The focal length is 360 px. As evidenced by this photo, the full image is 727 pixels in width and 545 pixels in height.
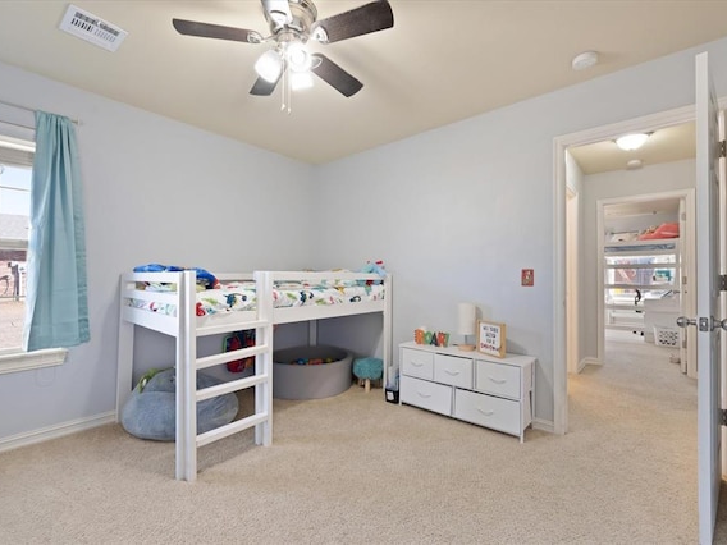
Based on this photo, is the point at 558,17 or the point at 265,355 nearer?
the point at 558,17

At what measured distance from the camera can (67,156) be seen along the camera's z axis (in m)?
2.27

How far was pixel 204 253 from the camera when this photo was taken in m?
3.08

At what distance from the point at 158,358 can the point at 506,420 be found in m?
2.60

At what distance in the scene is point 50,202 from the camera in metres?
2.19

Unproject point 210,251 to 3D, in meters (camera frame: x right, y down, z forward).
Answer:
(-1.35, -0.19, 3.13)

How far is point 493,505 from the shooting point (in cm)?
171

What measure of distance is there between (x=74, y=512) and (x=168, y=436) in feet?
2.21

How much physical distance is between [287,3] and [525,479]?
2.49m

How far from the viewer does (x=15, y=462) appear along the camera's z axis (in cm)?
197

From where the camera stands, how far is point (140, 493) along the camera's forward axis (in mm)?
1726

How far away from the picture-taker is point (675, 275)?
6.24 m

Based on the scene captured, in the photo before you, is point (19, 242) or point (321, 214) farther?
point (321, 214)

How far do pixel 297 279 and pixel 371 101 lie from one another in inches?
54.8

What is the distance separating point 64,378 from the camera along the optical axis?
2.33 m

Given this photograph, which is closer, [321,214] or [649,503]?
[649,503]

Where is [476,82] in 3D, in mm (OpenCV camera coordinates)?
(733, -1236, 2380)

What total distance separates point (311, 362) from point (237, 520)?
73.4 inches

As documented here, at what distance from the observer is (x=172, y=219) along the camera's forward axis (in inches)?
113

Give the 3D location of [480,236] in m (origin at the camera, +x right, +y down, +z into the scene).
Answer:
(0.92, -0.29, 2.88)

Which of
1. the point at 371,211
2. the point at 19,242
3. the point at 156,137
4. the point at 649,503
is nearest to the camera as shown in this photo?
the point at 649,503

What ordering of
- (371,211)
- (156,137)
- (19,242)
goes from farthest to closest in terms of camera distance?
1. (371,211)
2. (156,137)
3. (19,242)

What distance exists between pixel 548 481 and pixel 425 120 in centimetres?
259
